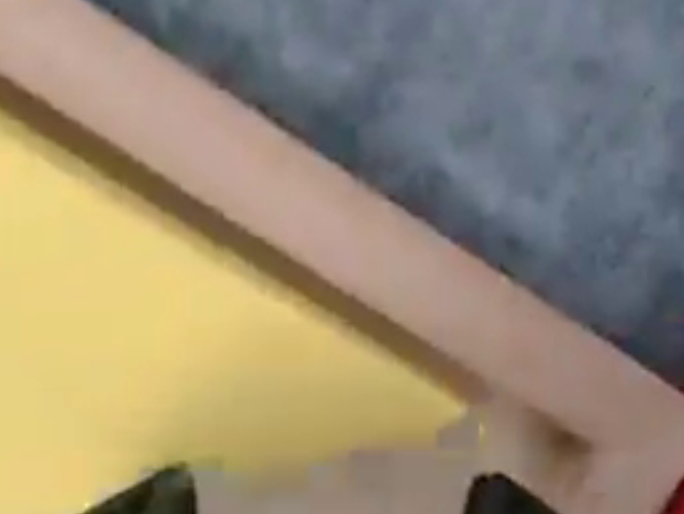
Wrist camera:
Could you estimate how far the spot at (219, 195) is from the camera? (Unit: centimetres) 12 centimetres.
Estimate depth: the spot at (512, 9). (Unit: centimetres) 13 centimetres.
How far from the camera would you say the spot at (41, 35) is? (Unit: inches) 4 inches.
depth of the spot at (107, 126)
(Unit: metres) 0.11 metres.
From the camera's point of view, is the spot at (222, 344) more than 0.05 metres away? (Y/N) Y.
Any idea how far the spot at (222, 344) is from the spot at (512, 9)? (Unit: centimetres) 5 centimetres.
